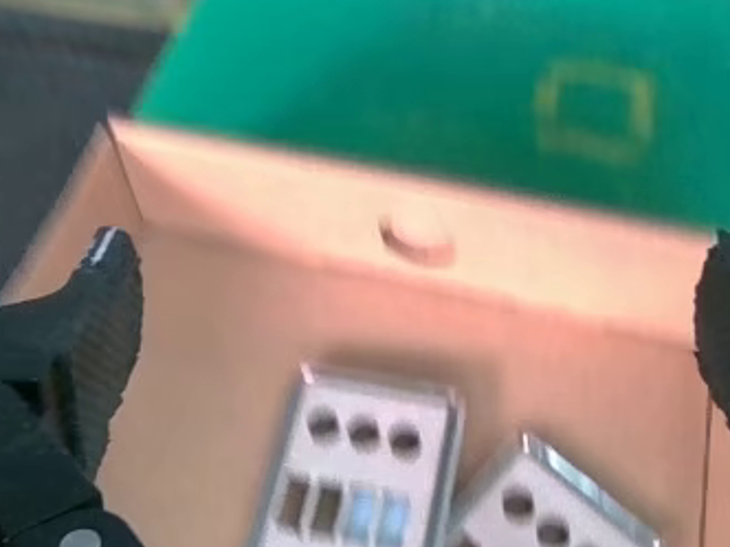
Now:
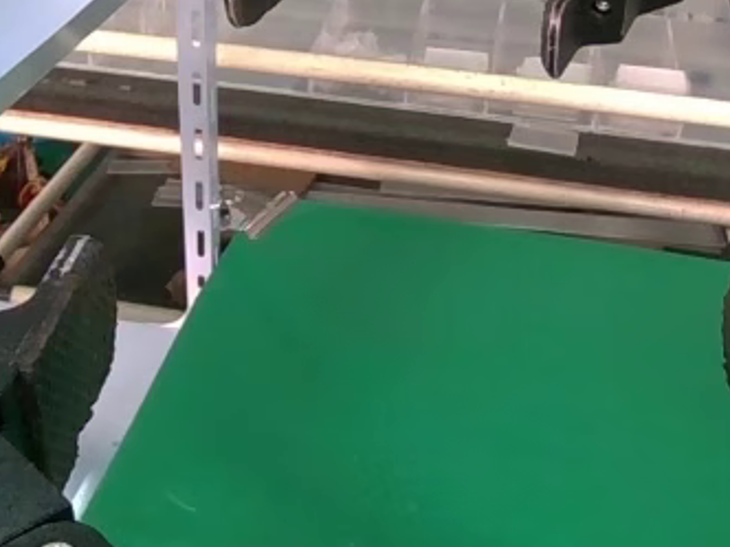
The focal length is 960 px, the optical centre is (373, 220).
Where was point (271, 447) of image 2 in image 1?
out of view
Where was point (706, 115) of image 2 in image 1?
out of view
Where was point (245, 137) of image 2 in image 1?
out of view
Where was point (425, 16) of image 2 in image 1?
out of view
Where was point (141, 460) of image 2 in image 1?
out of view
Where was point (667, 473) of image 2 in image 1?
out of view
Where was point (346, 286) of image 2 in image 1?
out of view
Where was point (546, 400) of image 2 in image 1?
out of view
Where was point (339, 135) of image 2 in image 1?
out of view
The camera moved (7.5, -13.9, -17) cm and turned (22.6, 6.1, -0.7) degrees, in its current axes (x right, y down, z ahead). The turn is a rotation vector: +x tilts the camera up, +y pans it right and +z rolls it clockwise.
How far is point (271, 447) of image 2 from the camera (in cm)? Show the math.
Match in image 1: out of view, so can't triangulate
Estimated depth ≈ 61.2 cm
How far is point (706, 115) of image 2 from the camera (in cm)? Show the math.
Match in image 1: out of view, so can't triangulate
Estimated depth ≈ 93.6 cm
